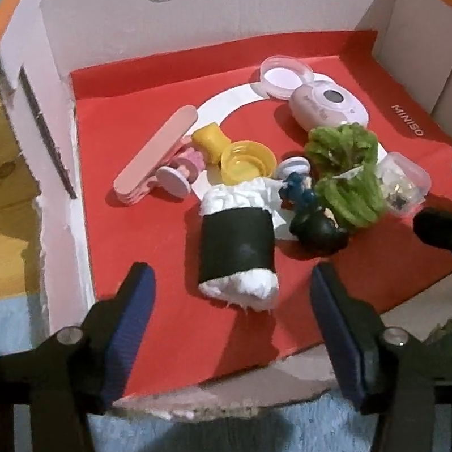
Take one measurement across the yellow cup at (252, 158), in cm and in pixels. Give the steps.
Physical size ~ 3.0 cm
Edge pixels: (221, 166), (273, 154)
Size in pixels = sqrt((273 - 221)**2 + (166 - 154)**2) = 53 px
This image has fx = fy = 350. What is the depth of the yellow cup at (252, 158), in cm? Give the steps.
Depth = focal length * physical size / size in pixels = 350 * 3.0 / 53 = 19.8 cm
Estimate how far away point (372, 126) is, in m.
0.233
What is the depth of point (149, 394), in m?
0.119
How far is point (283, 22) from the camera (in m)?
0.245
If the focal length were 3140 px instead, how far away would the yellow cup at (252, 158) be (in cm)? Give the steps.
Depth = focal length * physical size / size in pixels = 3140 * 3.0 / 53 = 177.7 cm
